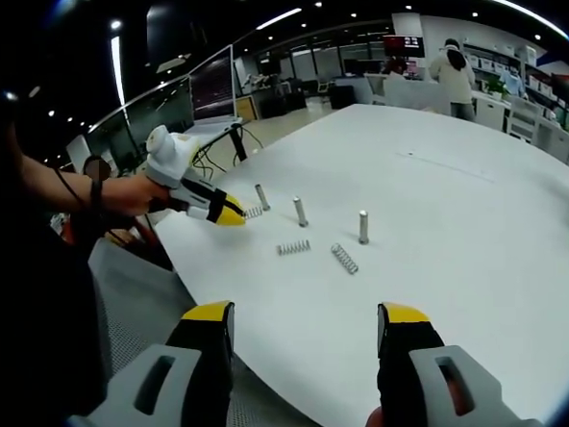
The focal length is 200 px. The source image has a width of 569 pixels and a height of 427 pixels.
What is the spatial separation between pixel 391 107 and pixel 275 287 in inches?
43.53

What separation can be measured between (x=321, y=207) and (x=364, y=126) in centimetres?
51.0

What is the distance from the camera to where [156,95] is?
13.789 ft

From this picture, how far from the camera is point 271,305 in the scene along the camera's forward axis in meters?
0.255

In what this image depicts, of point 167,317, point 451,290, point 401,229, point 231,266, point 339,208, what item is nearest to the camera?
point 451,290

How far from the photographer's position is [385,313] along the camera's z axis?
8.5cm

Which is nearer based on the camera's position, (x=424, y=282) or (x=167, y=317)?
(x=424, y=282)

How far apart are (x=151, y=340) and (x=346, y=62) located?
5881 millimetres

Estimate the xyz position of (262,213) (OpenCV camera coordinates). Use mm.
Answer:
(-44, 1, 417)

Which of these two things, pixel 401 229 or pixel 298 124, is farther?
pixel 298 124

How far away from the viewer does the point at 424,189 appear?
13.53 inches

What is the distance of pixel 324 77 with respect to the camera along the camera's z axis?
15.131ft

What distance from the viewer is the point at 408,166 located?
419 mm

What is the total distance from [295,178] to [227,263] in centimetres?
26.5

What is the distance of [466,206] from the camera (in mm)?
274

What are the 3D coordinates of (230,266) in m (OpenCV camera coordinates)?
(-0.093, 0.089, 0.328)

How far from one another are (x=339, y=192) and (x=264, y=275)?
0.226 meters

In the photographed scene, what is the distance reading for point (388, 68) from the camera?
165.8 cm

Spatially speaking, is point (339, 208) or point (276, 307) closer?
point (276, 307)

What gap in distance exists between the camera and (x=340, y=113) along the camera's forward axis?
93.5 centimetres

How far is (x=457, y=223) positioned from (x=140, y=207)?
52.2 centimetres

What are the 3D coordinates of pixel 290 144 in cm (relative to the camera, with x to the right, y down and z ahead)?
(2.0, -24.5, 69.7)

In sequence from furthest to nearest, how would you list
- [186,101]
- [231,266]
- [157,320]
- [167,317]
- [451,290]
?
1. [186,101]
2. [231,266]
3. [167,317]
4. [157,320]
5. [451,290]
